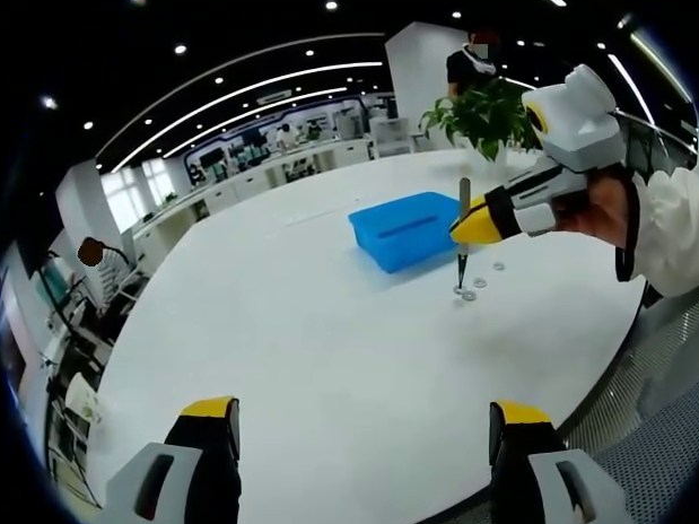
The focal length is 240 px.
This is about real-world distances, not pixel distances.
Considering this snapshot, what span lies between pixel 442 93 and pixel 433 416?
10.904 feet

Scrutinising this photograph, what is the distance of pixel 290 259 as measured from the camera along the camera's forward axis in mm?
413

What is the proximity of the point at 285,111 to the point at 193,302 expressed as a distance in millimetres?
5626

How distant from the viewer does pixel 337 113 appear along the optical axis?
15.688 ft

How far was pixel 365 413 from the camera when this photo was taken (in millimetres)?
166

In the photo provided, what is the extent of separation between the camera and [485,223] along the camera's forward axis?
16.9cm

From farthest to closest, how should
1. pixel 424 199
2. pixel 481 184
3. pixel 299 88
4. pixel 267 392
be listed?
pixel 299 88, pixel 481 184, pixel 424 199, pixel 267 392

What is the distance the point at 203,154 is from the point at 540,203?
6.140 m

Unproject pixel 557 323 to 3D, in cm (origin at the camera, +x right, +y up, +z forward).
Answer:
(22.2, -6.0, 17.7)

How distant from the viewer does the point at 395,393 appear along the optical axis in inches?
6.89

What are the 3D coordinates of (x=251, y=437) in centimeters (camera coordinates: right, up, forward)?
(-9.4, -15.5, 15.9)

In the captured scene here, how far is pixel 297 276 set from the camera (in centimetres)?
36.1

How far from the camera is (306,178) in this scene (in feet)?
3.375

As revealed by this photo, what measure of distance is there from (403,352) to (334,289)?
135 millimetres

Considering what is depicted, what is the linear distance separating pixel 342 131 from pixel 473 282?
3.300 meters

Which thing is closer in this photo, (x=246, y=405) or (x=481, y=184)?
(x=246, y=405)

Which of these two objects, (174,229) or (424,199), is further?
(174,229)

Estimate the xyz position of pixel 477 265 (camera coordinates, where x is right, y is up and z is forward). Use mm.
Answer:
(171, -2, 289)

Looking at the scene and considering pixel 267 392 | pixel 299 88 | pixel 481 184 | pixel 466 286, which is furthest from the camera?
pixel 299 88

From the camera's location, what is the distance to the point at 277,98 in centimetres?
438.1

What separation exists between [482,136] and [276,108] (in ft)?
18.010

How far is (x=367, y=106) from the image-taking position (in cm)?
480.2

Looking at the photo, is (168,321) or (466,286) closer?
(466,286)
